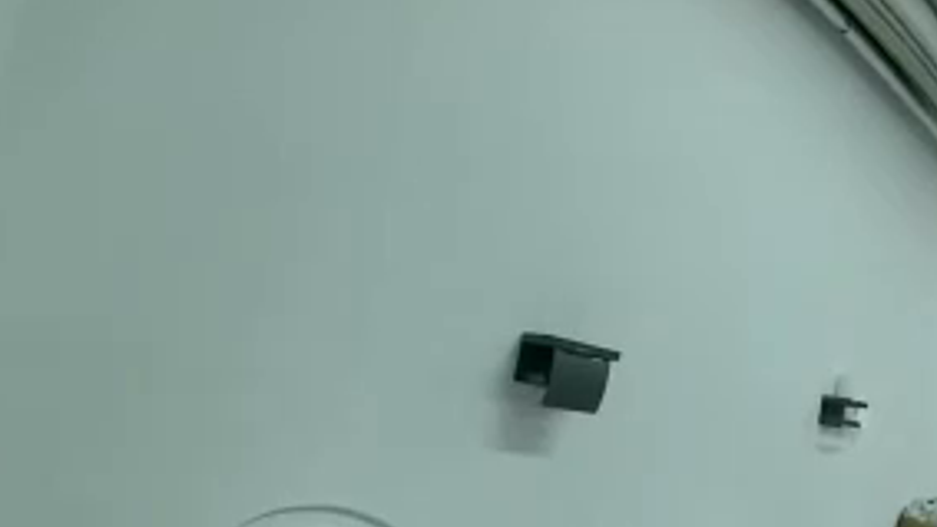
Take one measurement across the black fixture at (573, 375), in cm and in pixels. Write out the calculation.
Actual size ≈ 17.0 cm
Opposite edges: (518, 362), (605, 384)
Size in pixels = sqrt((605 - 518)^2 + (384 - 362)^2) = 90 px
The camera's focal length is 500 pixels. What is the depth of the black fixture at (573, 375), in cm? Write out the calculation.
Depth = focal length * actual size / size in pixels = 500 * 17.0 / 90 = 94.4 cm
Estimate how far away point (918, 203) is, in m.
1.878
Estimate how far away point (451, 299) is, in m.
0.914
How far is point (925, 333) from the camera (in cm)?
187.7
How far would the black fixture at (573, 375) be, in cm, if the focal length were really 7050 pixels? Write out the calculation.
Depth = focal length * actual size / size in pixels = 7050 * 17.0 / 90 = 1331.7 cm
